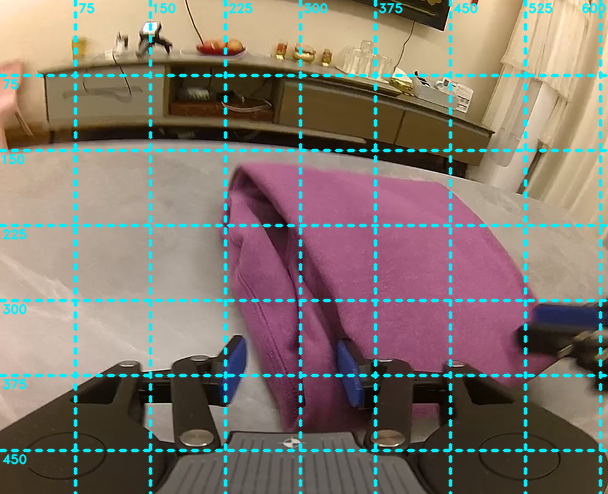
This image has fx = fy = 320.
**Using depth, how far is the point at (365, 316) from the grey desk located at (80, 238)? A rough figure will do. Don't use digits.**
twenty-two centimetres

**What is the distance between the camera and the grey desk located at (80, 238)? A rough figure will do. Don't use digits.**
twenty-two centimetres

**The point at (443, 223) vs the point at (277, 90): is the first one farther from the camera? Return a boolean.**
false

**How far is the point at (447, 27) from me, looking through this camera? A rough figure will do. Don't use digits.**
one hundred thirty-nine centimetres

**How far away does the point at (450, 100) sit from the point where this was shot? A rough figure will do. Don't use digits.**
one hundred fifty-five centimetres

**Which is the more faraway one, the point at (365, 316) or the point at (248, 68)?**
the point at (248, 68)

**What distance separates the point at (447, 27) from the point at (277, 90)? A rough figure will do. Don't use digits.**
one hundred eight centimetres

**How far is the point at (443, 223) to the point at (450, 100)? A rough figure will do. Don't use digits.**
one hundred sixty-nine centimetres

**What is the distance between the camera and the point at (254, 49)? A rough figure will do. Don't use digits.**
one hundred forty centimetres

